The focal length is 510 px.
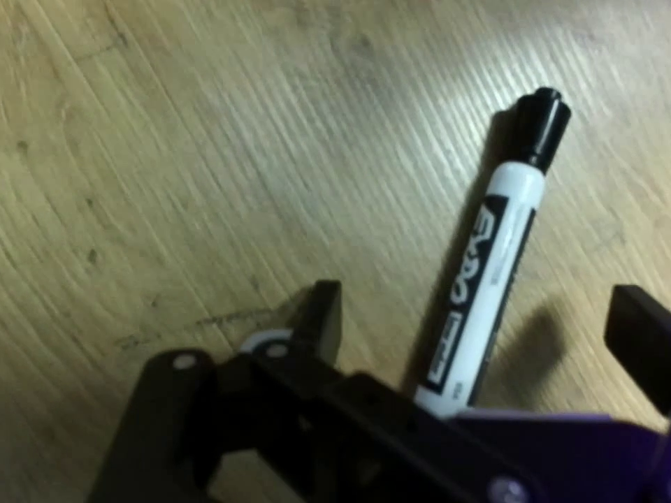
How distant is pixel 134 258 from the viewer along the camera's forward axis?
152 millimetres

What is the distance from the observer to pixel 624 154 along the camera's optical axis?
0.600ft

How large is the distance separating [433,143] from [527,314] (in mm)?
67

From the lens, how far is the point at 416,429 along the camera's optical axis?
0.281 ft

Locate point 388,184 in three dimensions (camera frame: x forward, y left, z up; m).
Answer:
(0.167, -0.017, 0.022)

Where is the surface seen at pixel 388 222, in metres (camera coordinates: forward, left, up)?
(0.166, -0.017, 0.009)

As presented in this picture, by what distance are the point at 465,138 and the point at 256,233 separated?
7.7cm

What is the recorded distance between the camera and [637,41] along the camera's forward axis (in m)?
0.186

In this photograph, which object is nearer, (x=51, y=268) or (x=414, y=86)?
(x=51, y=268)

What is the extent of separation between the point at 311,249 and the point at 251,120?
0.044 meters

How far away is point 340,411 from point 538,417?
0.039 meters

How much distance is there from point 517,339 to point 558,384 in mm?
22

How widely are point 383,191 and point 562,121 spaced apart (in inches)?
2.50

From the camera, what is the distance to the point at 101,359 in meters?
0.149

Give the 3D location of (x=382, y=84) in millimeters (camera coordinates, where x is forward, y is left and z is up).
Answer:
(168, -16, 55)

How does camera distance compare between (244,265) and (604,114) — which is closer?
(244,265)

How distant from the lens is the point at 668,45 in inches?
7.41

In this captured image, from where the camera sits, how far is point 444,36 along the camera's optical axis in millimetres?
173

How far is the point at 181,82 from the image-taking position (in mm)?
157

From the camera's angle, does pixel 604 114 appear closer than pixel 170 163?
No

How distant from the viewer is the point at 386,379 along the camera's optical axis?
0.164 meters
